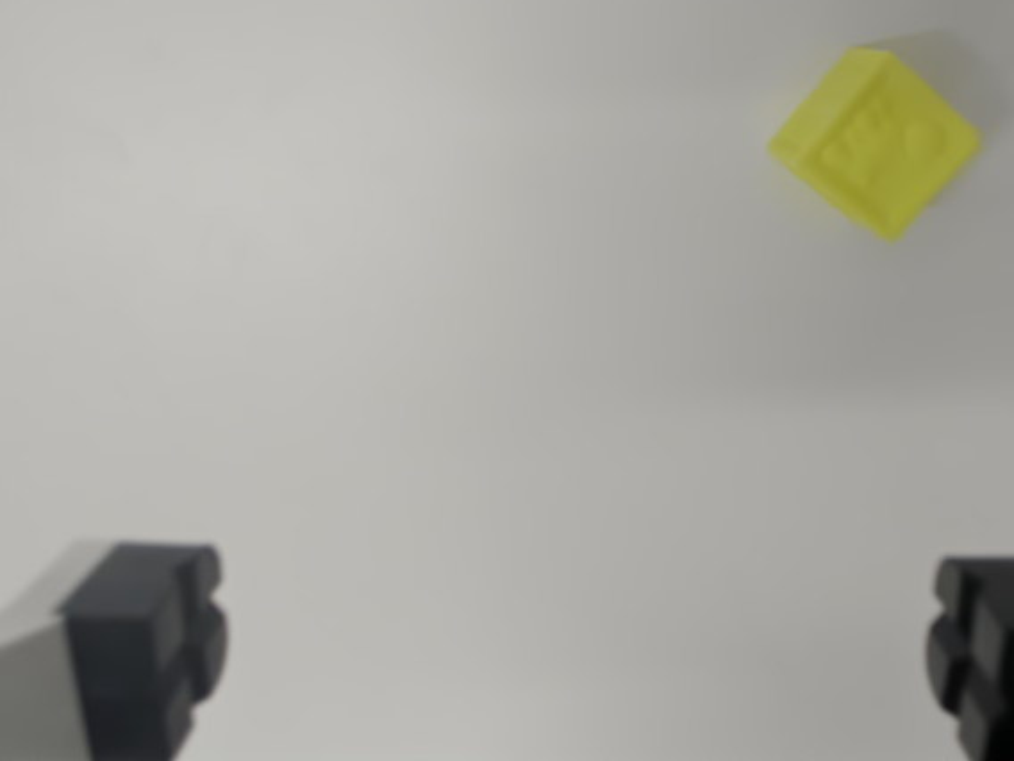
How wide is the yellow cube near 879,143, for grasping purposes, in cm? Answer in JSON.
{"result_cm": 6.7}
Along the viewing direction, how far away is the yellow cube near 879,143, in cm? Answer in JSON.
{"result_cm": 35.4}
